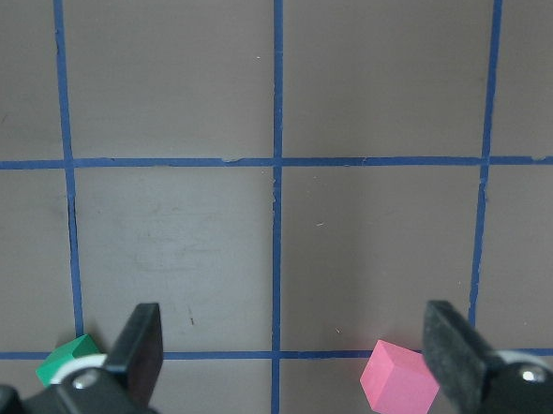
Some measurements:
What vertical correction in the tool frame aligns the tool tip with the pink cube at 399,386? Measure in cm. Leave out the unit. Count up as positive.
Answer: -22.0
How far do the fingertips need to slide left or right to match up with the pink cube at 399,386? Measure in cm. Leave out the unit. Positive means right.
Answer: +13.3
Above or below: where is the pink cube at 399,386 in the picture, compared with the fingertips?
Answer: below
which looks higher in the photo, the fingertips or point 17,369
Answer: the fingertips
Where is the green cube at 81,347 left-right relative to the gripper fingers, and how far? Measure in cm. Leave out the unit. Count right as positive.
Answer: -22.6
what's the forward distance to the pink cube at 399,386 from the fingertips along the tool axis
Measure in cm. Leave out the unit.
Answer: 27.9
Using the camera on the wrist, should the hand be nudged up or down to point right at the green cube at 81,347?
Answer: down
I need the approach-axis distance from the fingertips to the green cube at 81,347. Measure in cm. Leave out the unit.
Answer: 30.8
